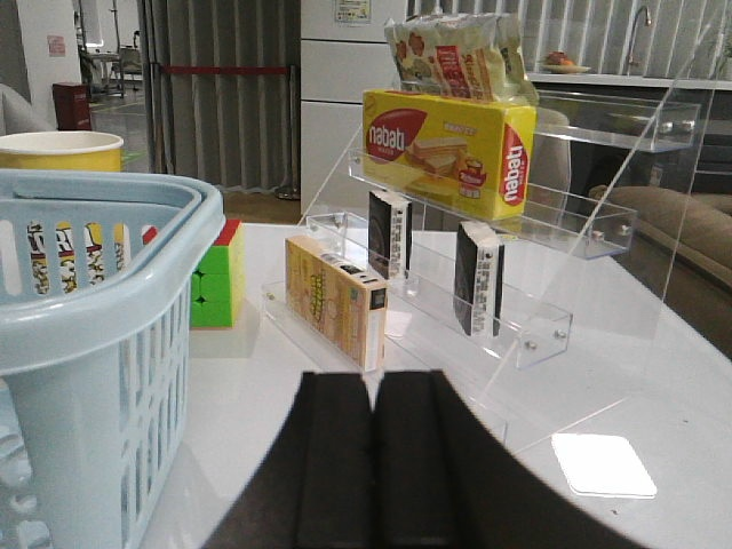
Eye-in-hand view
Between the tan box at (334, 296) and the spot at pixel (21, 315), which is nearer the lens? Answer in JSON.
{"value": "spot at pixel (21, 315)"}

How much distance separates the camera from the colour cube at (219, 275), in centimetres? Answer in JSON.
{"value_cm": 55.7}

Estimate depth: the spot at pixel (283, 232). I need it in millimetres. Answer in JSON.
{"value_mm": 875}

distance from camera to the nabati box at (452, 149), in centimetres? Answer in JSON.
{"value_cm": 48.6}

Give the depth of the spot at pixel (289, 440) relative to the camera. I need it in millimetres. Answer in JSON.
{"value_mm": 90}

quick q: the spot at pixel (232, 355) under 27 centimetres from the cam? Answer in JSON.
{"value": false}

